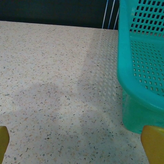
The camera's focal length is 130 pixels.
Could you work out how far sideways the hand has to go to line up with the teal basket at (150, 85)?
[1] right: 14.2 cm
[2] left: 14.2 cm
[1]
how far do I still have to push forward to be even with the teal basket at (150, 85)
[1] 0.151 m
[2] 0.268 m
[1]
